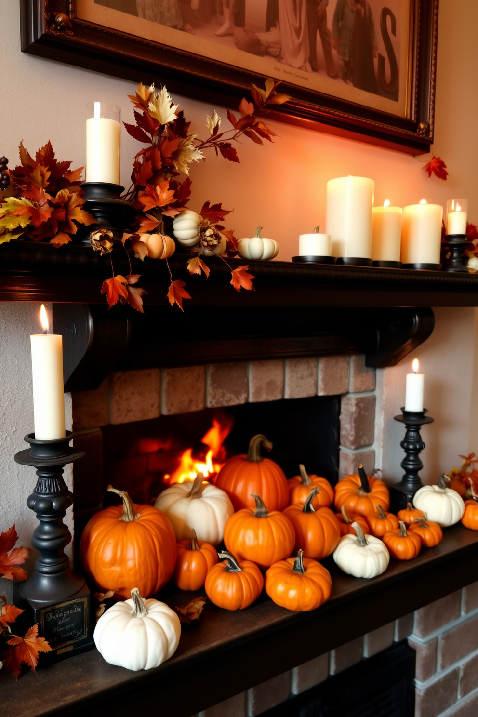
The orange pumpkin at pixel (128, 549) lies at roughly 84.9 centimeters from the camera.
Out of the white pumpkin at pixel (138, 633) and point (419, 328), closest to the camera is the white pumpkin at pixel (138, 633).
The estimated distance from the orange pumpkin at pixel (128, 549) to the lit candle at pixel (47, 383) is 23.1 centimeters.
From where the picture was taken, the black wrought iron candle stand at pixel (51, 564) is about 79.4 centimeters away.
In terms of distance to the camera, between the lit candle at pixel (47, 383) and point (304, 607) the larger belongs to point (304, 607).
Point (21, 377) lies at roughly 84.3 centimeters from the camera.
